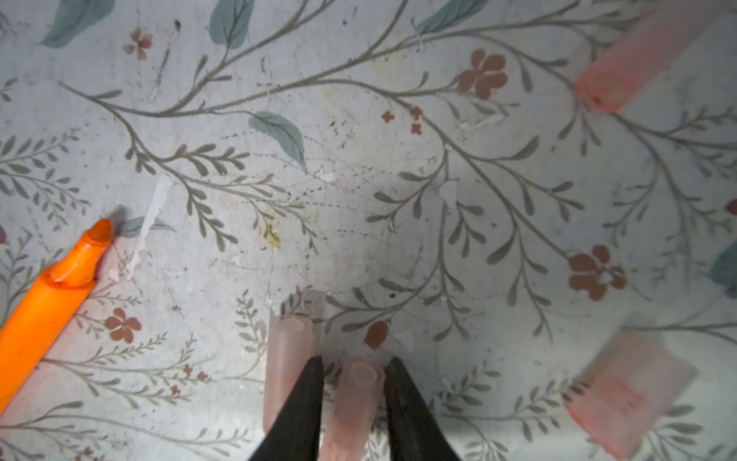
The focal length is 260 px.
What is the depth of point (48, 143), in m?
0.100
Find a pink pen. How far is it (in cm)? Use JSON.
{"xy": [661, 35], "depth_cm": 8.0}
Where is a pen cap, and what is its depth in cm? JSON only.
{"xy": [290, 344], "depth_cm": 9.5}
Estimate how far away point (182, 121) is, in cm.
9.6
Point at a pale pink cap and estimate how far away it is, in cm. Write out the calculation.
Pixel: (359, 391)
Edges: (332, 408), (373, 418)
Span in the image = √((373 − 332)² + (418 − 408)²) = 42 px
True span ≈ 1.6 cm
Distance = focal length × true span / span in the image = 260 × 1.6 / 42 = 9.9 cm
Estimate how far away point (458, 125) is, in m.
0.090
